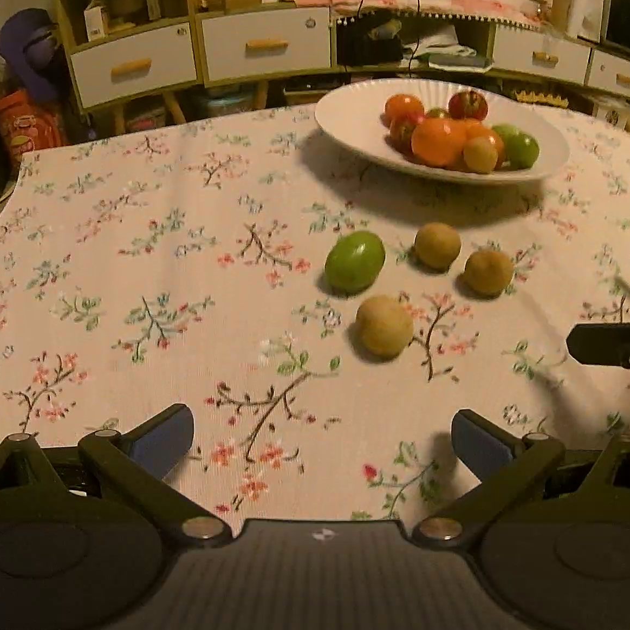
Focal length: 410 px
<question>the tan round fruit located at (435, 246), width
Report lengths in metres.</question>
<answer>0.026 metres</answer>
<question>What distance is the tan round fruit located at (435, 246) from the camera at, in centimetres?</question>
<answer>21.6 centimetres</answer>
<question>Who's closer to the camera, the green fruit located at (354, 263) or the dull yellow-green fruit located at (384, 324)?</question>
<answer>the dull yellow-green fruit</answer>
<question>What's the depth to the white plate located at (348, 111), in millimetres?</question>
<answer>319 millimetres</answer>
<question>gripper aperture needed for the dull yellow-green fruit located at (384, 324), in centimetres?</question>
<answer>2.8 centimetres</answer>
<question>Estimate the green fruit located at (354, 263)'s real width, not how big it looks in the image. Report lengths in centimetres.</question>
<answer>2.8 centimetres</answer>
